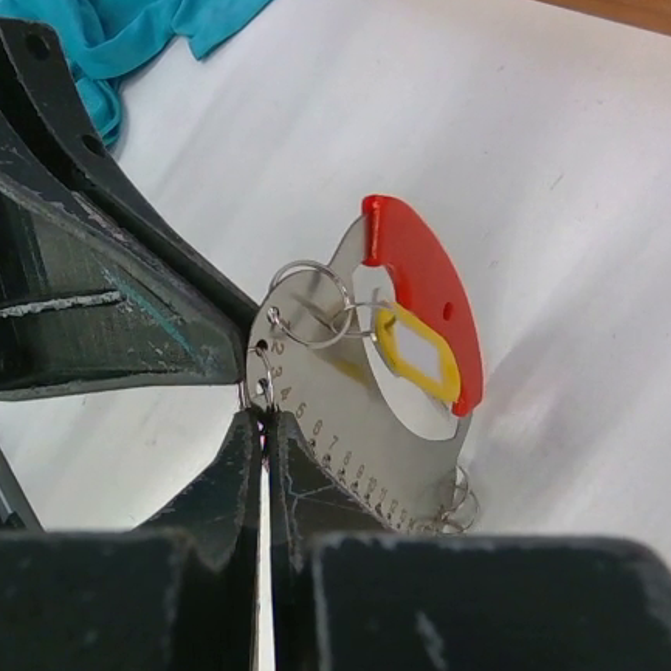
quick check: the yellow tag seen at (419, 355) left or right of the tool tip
right
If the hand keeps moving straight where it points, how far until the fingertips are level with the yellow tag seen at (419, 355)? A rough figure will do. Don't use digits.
four centimetres
